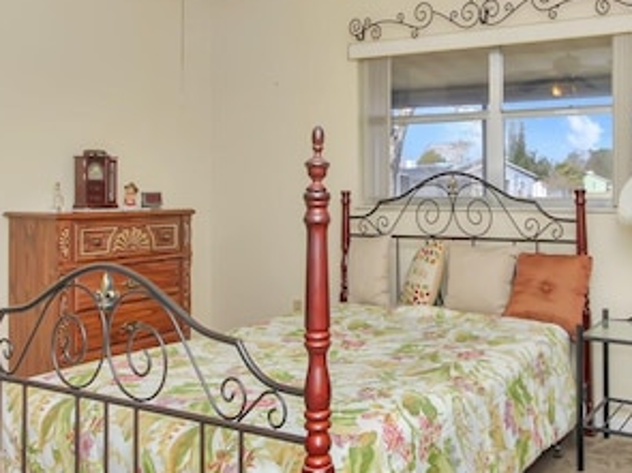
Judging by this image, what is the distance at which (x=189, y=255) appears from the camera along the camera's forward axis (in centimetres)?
441

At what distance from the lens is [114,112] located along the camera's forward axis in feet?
15.0

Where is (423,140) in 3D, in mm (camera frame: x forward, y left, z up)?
(4184, -662, 590)

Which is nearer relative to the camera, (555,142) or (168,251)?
(555,142)

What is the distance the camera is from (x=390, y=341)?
10.1ft

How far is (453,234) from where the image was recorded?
4.03 meters

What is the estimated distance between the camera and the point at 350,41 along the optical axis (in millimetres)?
4362

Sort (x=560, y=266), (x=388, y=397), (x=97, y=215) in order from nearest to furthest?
(x=388, y=397), (x=560, y=266), (x=97, y=215)

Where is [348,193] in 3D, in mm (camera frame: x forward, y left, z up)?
(4314, -217, 268)

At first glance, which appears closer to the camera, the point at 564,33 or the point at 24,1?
the point at 564,33

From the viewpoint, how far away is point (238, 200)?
197 inches

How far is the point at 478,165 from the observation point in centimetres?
394

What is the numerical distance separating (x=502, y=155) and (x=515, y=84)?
0.41m

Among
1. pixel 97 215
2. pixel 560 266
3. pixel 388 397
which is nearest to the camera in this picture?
pixel 388 397

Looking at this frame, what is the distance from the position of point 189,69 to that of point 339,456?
375 cm

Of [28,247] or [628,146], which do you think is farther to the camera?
[28,247]

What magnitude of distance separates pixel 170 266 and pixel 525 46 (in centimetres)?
241

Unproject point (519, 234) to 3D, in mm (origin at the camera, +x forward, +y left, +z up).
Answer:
(3773, -1143, 13)

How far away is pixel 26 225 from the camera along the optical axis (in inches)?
157

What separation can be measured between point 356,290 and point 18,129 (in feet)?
6.61

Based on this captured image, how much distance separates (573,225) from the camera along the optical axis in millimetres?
3566

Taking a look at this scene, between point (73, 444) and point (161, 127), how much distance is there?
114 inches

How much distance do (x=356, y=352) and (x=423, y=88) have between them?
1925 mm
